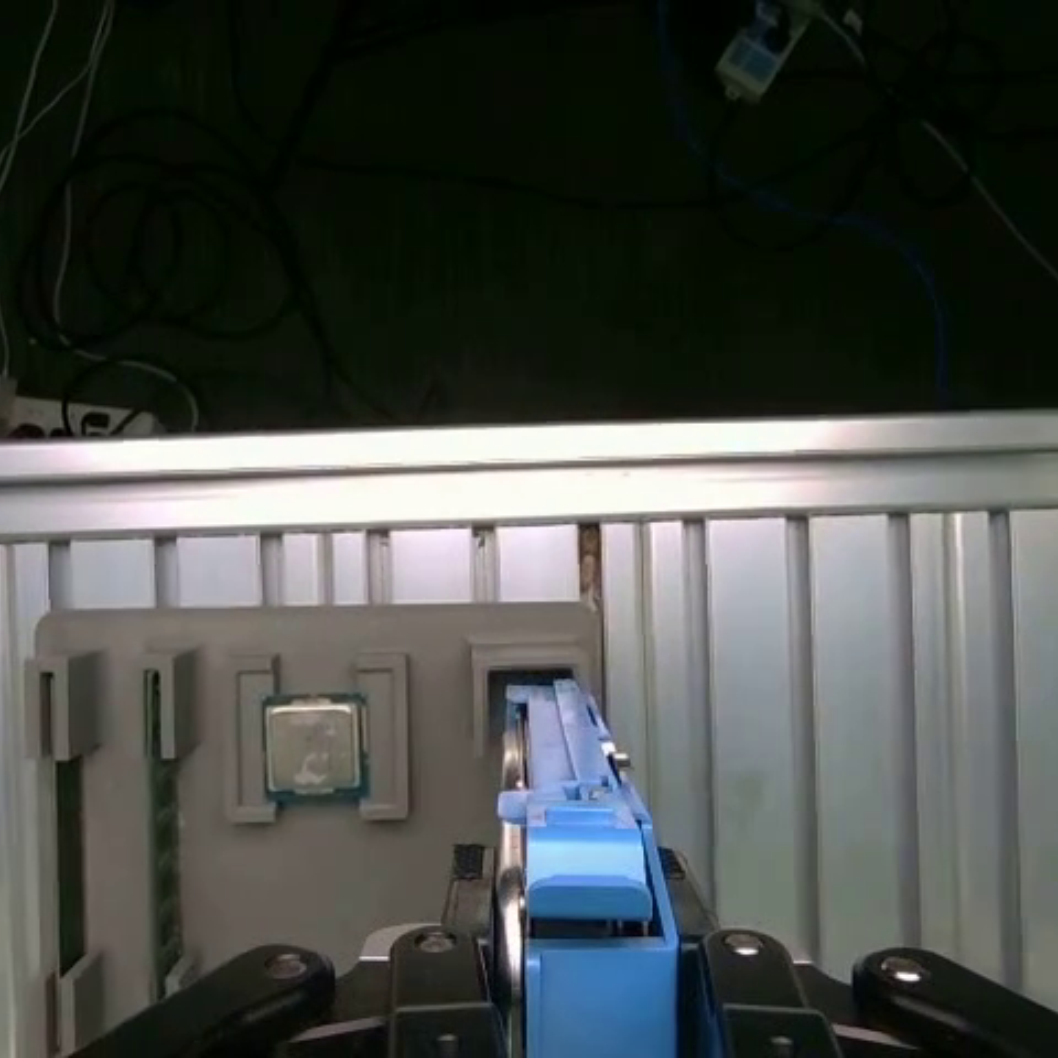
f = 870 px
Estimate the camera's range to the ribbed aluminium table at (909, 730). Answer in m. 0.336 m.
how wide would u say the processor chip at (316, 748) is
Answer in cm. 3.6 cm.
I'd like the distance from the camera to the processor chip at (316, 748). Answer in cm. 30.7 cm.
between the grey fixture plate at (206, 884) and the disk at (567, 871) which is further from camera The grey fixture plate.
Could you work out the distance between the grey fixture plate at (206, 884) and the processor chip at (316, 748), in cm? 6.9 cm.
